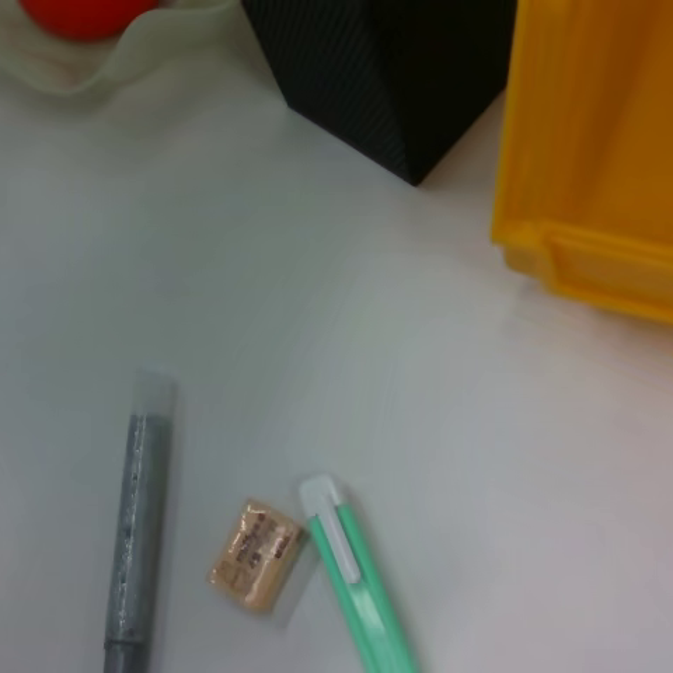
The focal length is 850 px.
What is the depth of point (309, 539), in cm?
29.4
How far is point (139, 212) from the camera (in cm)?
36.6
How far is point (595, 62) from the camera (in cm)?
29.4
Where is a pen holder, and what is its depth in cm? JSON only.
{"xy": [394, 72], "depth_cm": 26.7}
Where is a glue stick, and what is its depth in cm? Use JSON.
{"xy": [135, 526], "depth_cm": 30.4}
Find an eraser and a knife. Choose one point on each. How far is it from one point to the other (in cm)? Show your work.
Eraser: at (257, 554), depth ≈ 28.7 cm
Knife: at (359, 590), depth ≈ 27.3 cm
Gap in the image plane ≈ 3.3 cm
Depth gap = 28.7 - 27.3 = 1.4 cm
Total distance = sqrt(gap in the image plane^2 + depth gap^2) = sqrt(3.3^2 + 1.4^2) = 3.6 cm
